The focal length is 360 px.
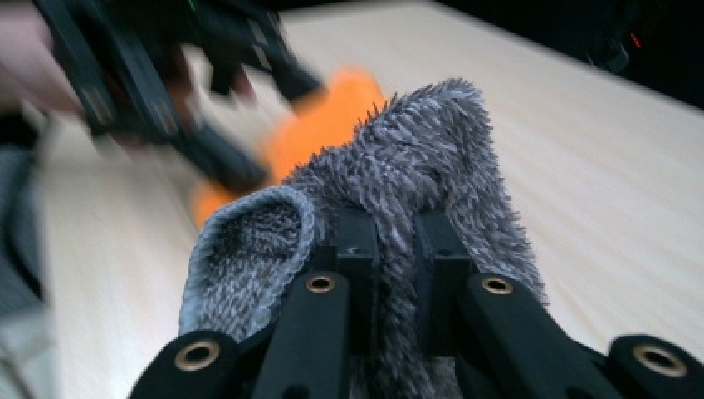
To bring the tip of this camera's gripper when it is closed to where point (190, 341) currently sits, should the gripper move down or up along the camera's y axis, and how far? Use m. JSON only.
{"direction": "down", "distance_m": 0.017}

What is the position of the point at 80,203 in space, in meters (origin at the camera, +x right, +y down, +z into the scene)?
(-0.195, 0.003, 0.258)

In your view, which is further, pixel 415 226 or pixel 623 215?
pixel 623 215

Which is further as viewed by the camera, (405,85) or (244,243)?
(405,85)

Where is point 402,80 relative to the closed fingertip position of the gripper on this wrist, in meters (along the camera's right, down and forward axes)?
(0.051, -0.146, 0.313)

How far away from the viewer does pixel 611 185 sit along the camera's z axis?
299mm

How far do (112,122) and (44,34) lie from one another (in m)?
0.056

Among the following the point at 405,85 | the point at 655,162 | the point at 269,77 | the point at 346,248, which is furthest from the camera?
the point at 405,85

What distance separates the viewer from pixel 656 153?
0.337m

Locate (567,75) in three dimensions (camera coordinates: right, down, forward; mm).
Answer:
(276, -158, 458)

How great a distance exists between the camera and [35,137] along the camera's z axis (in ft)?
1.027

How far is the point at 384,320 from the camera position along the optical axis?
0.273 ft

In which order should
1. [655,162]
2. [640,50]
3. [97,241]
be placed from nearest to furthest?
1. [97,241]
2. [655,162]
3. [640,50]

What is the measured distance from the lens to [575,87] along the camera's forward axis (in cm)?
43.5

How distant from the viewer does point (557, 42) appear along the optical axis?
136.6 centimetres

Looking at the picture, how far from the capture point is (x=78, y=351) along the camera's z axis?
0.599ft

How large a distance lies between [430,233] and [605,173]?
1.010 feet

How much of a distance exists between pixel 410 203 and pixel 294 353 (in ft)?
0.163

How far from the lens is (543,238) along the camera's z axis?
0.827ft

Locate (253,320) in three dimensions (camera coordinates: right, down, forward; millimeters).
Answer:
(-24, 29, 87)

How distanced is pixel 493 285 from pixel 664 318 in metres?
0.218

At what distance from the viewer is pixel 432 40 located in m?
0.527

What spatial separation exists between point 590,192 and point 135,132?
318 millimetres

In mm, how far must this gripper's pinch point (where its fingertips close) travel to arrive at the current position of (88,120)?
120

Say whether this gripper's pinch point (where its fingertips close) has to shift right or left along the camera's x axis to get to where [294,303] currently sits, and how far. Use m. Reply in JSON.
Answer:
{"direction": "left", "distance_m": 0.019}

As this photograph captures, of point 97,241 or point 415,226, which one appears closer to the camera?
point 415,226

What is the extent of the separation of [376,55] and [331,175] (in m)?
0.425
